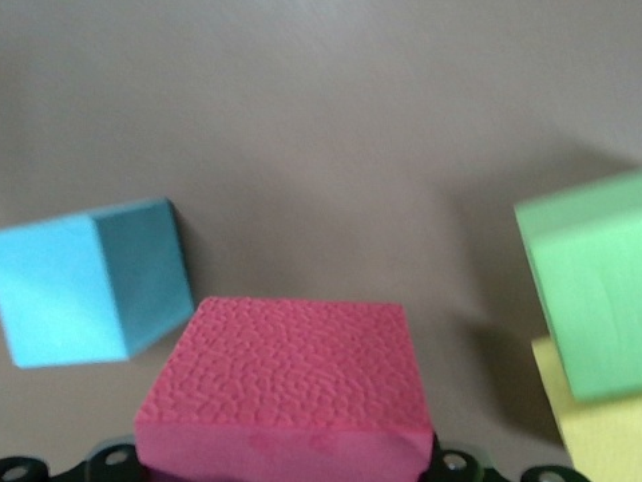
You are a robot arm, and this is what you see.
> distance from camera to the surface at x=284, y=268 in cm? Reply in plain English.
In camera coordinates, the surface at x=284, y=268 has a depth of 25.8 cm.
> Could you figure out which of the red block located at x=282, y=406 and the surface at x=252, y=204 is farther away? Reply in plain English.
Of the two, the red block located at x=282, y=406 and the surface at x=252, y=204, the farther is the surface at x=252, y=204.
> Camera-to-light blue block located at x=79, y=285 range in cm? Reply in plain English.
The light blue block located at x=79, y=285 sits 21.6 cm from the camera.
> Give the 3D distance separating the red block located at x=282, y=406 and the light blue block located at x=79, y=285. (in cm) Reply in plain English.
Taking depth into account, the red block located at x=282, y=406 and the light blue block located at x=79, y=285 are 14.2 cm apart.
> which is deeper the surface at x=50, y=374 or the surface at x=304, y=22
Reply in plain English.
Out of the surface at x=50, y=374 and the surface at x=304, y=22, the one further from the camera is the surface at x=50, y=374.
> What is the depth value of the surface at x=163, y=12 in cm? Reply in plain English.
Seen from the camera, the surface at x=163, y=12 lies at a depth of 24.1 cm.
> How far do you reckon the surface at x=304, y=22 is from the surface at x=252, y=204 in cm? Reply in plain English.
The surface at x=304, y=22 and the surface at x=252, y=204 sit about 8.7 cm from each other.
